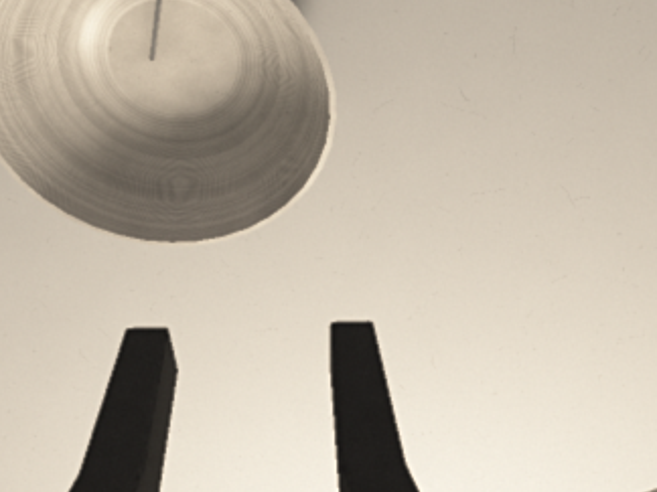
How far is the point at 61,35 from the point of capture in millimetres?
314

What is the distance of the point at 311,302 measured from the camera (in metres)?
0.489

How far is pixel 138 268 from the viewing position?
17.99 inches

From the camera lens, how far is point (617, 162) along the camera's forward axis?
0.405 meters

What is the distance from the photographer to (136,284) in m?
0.469

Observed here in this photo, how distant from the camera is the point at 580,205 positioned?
42.9 cm

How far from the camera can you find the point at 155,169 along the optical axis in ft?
1.211

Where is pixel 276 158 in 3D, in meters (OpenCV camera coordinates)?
(-0.030, -0.050, 0.353)

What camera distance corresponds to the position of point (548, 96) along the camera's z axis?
36.9cm

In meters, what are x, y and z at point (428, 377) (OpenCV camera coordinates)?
(0.084, 0.109, 0.559)

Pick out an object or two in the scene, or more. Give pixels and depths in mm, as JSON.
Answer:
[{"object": "bowl", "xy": [142, 118], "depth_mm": 362}]
